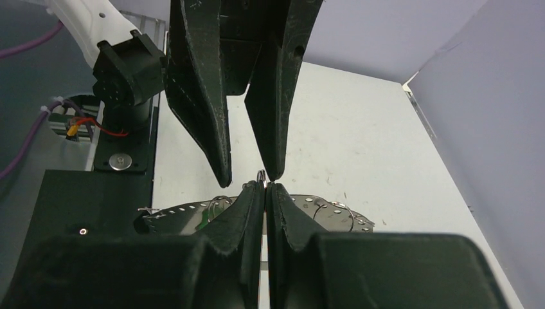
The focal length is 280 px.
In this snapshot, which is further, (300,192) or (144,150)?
(300,192)

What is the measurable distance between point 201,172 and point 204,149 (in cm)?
28.5

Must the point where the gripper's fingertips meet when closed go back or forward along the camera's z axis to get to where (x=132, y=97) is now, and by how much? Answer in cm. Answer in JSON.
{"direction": "forward", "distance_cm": 19.9}

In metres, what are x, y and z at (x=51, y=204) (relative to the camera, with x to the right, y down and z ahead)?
(-0.275, 0.063, 0.346)

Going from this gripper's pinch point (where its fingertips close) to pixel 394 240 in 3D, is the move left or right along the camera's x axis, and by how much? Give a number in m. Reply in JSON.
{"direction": "right", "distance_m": 0.018}

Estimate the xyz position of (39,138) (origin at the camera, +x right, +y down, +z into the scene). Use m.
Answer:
(-0.326, -0.022, 0.388)

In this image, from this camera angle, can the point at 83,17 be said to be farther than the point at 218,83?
Yes

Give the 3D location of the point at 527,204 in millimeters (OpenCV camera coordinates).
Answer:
(558, 109, 598)

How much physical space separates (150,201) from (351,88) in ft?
1.952

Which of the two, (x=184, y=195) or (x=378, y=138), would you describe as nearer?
(x=184, y=195)

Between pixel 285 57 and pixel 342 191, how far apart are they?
42.3cm

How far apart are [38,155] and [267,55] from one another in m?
0.378

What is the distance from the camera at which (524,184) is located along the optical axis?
0.605m

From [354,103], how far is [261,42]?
593 millimetres

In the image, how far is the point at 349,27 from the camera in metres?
0.702

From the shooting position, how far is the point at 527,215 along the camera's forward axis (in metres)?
0.597

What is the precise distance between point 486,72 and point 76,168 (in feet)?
2.938

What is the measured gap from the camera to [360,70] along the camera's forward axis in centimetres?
83.8

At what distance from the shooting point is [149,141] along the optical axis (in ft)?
1.456

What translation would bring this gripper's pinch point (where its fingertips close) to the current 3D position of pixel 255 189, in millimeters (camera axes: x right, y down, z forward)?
(-4, -1, -14)

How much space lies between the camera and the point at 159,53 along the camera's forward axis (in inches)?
14.41

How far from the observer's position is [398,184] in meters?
0.619

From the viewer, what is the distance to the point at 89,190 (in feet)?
1.217

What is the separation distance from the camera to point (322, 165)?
1.849ft

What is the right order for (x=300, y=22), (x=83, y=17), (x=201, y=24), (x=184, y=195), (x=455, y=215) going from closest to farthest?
(x=201, y=24) < (x=300, y=22) < (x=83, y=17) < (x=184, y=195) < (x=455, y=215)

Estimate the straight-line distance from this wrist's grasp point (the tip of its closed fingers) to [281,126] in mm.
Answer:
42

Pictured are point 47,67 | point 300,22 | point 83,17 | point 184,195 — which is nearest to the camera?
point 300,22
